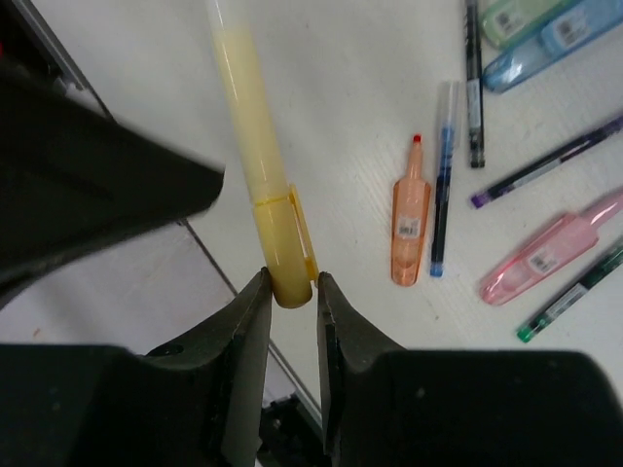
Prompt: what's the real distance point x=120, y=181 to point x=80, y=201
Response: I get 13 mm.

Prompt: what's the real distance point x=58, y=246 to point x=568, y=31
Response: I get 276 mm.

Prompt: what's the real distance point x=271, y=211 to point x=604, y=78
Response: I get 233 mm.

Prompt: Determine whether point x=271, y=211 is positioned at a distance of less than 200 mm from the camera. (Y/N)
Response: Y

Prompt: Determine whether point x=58, y=246 is located at a distance greater than 200 mm from the camera. (Y/N)
Response: N

Prompt: Identify whichever of point x=568, y=118 and point x=120, y=181 lies farther from the camera.
Response: Point x=568, y=118 is deeper.

Prompt: Depth of point x=80, y=201 from the viewer?
Response: It's about 112 mm away.

